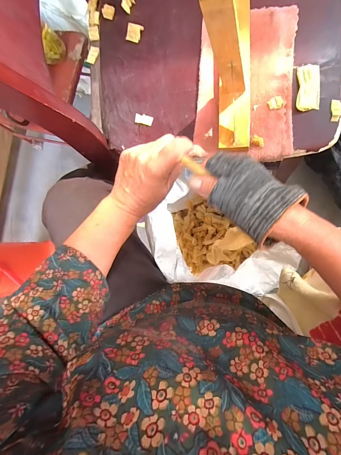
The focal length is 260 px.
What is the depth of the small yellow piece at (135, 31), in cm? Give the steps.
Endpoints: (136, 23), (131, 42)
Physical span ≈ 3.3 cm
Span in the image = √((136 − 131)² + (42 − 23)²) = 20 px
Distance = focal length × physical span ÷ span in the image = 260 × 3.3 ÷ 20 = 42.9 cm
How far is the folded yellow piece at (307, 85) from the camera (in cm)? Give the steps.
Endpoints: (308, 64), (307, 111)
Physical span ≈ 7.0 cm
Span in the image = √((308 − 307)² + (111 − 64)²) = 47 px
Distance = focal length × physical span ÷ span in the image = 260 × 7.0 ÷ 47 = 38.7 cm
